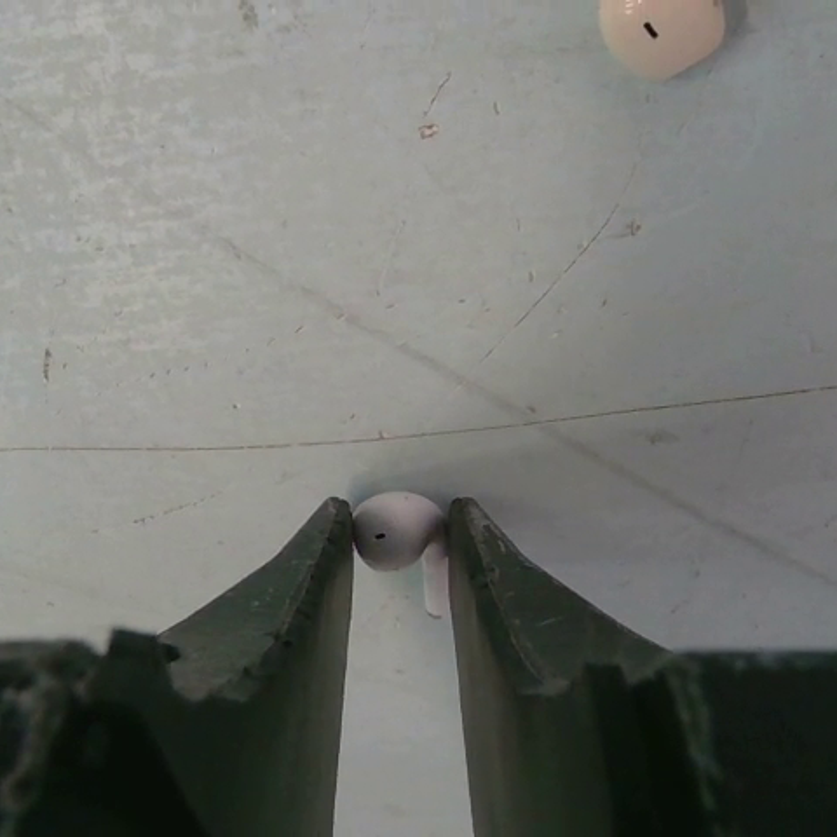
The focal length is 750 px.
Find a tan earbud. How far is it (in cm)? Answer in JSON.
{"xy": [663, 34], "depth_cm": 10.3}
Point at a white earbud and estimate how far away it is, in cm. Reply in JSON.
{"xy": [396, 518], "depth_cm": 14.7}
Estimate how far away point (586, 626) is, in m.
0.082
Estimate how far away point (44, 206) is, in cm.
13.3
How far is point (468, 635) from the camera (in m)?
0.107
